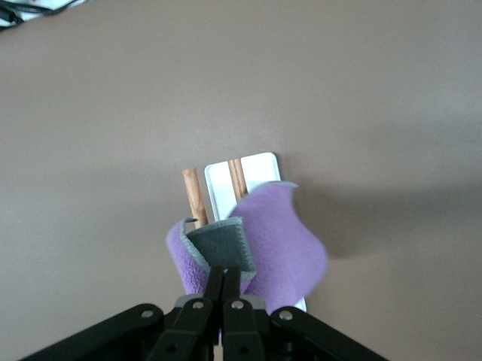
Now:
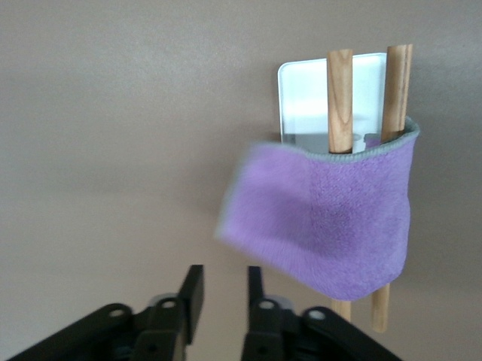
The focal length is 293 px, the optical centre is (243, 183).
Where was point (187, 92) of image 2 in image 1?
[154, 186]
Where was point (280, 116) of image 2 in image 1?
[211, 198]
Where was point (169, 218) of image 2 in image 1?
[150, 273]
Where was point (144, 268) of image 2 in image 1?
hidden
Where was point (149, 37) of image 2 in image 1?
[131, 154]
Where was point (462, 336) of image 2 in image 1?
out of view
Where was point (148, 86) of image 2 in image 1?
[132, 183]
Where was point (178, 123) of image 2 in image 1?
[151, 206]
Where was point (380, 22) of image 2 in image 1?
[265, 133]
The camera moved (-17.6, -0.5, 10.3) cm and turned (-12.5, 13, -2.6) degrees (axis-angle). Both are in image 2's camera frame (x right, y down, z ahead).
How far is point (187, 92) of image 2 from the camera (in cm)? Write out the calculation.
Same point in image 1: (154, 186)
Lens distortion: small
Corrected for the turn = (154, 186) rotated by (12.5, -13, 2.6) degrees = (72, 111)
Parallax in x = 72 - 187 = -115 px
Pixels from centre = 72 - 243 = -171 px
Depth = (focal length * move right - pixels from centre * move ahead) / parallax = (293 * (-17.6) - (-171) * 10.3) / (-115) = (-5156.8 - (-1761.3)) / (-115) = -3395.5 / (-115) = 29.5 cm
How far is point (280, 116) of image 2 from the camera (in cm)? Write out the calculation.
Same point in image 1: (211, 198)
Lens distortion: small
Corrected for the turn = (211, 198) rotated by (12.5, -13, 2.6) degrees = (140, 129)
Parallax in x = 140 - 280 = -140 px
Pixels from centre = 140 - 243 = -103 px
Depth = (focal length * move right - pixels from centre * move ahead) / parallax = (293 * (-17.6) - (-103) * 10.3) / (-140) = (-5156.8 - (-1060.9)) / (-140) = -4095.9 / (-140) = 29.3 cm
